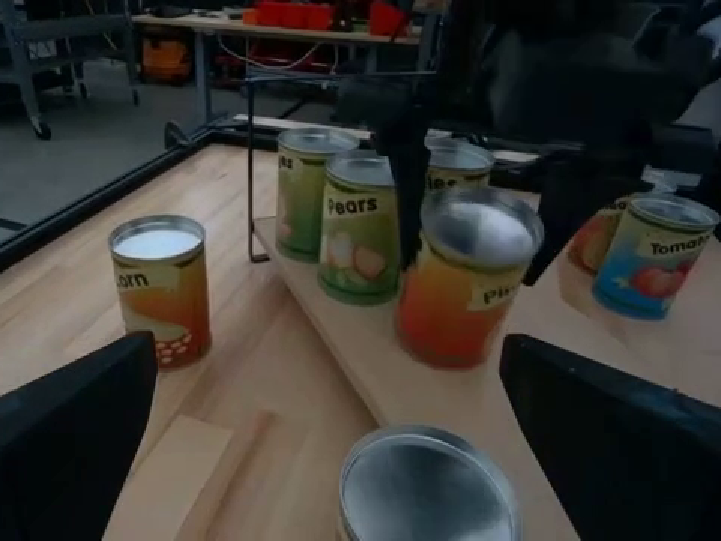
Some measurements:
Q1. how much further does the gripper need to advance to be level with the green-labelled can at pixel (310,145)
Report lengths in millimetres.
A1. 303 mm

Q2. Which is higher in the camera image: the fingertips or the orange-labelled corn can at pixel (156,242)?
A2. the orange-labelled corn can at pixel (156,242)

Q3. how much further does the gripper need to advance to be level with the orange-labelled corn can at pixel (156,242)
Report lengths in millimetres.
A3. 233 mm

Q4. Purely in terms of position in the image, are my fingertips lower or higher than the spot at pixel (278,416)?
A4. higher

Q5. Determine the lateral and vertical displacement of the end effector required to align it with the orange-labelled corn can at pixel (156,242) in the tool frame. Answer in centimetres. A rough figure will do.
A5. left 11 cm, down 4 cm

